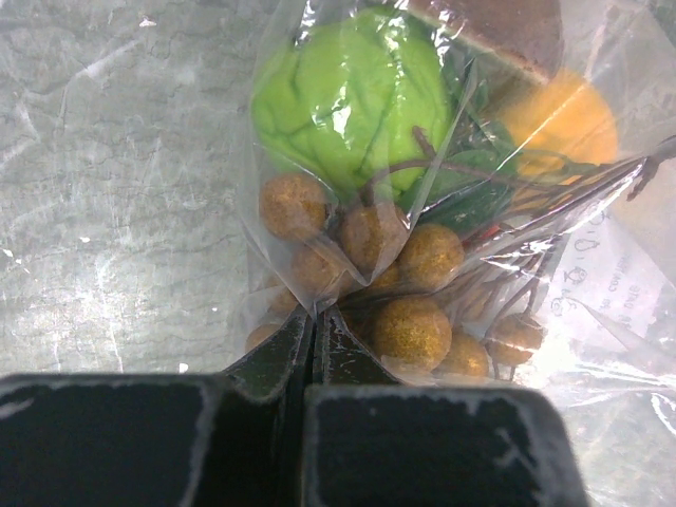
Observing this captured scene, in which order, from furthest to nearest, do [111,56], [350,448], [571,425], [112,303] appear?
[571,425] > [112,303] > [111,56] > [350,448]

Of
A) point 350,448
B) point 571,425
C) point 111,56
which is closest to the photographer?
point 350,448

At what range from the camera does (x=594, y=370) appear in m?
0.288

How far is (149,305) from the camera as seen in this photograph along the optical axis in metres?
0.178

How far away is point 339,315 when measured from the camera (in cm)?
12.2

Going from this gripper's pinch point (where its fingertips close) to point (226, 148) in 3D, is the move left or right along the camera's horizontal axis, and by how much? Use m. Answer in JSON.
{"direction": "left", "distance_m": 0.046}

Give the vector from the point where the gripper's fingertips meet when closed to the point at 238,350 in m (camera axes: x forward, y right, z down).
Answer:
(0.049, -0.049, 0.026)

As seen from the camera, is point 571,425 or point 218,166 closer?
point 218,166

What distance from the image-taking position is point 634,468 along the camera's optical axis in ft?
1.122

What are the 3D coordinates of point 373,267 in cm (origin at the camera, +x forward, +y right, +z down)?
(14.8, 1.3, 0.4)

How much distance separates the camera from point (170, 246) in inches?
6.81

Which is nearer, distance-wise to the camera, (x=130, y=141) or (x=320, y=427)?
(x=320, y=427)

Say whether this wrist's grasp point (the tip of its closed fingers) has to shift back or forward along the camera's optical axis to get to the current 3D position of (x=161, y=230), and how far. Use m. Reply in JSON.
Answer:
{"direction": "forward", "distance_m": 0.021}

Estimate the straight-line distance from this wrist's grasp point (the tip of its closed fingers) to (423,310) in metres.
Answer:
0.032

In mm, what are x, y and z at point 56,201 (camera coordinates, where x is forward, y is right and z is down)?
(155, -106, -21)

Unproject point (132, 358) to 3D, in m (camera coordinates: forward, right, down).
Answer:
(0.184, -0.091, 0.046)

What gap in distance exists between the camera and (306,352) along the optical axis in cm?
9.6

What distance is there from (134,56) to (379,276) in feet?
0.392

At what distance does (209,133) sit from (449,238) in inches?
4.05

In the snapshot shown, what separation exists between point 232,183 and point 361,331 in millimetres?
81

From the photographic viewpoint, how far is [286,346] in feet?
0.316

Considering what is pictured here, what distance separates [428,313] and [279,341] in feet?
0.240

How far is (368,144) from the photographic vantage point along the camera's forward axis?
0.143m

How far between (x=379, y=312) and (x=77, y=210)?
0.122m

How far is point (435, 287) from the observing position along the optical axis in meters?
0.164

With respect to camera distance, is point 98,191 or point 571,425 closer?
point 98,191

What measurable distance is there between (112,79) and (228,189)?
0.056m
